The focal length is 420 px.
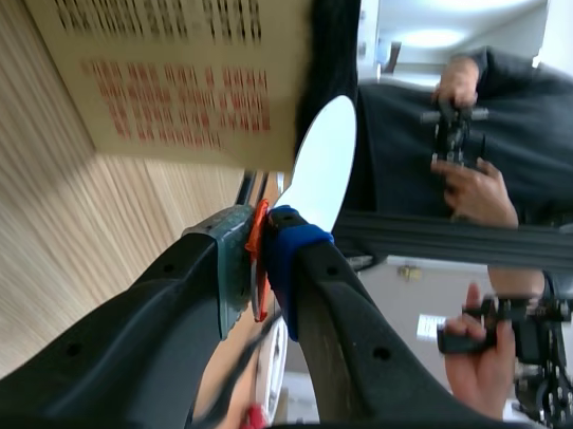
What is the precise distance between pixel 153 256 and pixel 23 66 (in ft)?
0.469

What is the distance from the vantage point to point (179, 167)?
11.54 inches

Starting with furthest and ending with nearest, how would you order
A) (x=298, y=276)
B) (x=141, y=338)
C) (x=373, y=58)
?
(x=373, y=58) → (x=298, y=276) → (x=141, y=338)

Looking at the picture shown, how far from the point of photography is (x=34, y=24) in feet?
0.505

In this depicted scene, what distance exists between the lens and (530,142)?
886mm

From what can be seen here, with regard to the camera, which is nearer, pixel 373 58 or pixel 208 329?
pixel 208 329

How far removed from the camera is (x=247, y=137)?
16.8 centimetres

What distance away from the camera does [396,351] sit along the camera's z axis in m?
0.064

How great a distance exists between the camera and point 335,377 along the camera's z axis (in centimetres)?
6.9

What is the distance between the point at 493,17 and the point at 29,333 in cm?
334.8

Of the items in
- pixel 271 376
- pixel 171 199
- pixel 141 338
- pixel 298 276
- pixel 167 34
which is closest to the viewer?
pixel 141 338

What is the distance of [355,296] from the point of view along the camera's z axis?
0.076 metres

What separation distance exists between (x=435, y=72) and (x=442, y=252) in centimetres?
267.7

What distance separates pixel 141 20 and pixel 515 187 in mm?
942

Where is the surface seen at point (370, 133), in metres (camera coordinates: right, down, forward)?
(0.181, -0.174, 0.885)

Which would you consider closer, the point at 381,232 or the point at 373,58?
the point at 381,232

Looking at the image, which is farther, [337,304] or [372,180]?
[372,180]

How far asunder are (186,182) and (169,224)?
0.038 m

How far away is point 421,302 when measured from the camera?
2.832 meters

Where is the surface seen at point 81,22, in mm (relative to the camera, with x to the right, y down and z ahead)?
(-72, -68, 147)

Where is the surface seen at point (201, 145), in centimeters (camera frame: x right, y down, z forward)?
(-3.6, -3.0, 17.8)

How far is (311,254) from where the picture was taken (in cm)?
9.0

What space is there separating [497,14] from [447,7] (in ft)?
1.115
